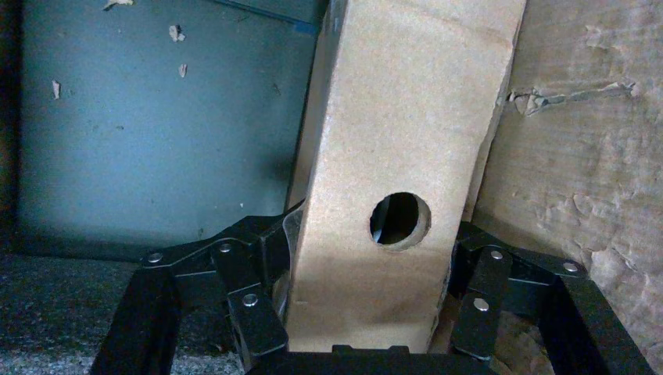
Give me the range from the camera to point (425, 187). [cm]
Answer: 11.4
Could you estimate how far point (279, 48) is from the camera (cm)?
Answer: 23.2
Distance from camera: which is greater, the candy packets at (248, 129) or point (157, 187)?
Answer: Candy packets not found
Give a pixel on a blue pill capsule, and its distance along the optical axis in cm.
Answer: No blue pill capsule in this image
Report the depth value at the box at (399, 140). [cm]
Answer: 11.0
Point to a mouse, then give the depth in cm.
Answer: Not visible
